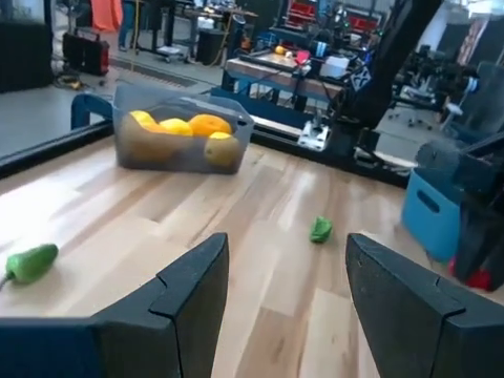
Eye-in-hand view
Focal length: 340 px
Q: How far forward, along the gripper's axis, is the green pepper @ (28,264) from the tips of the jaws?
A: The remaining forward travel before the fingers are even with the green pepper @ (28,264) is 0.129 meters.
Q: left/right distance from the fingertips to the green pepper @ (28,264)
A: To be in line with the green pepper @ (28,264), the fingertips should slide 0.190 meters left.
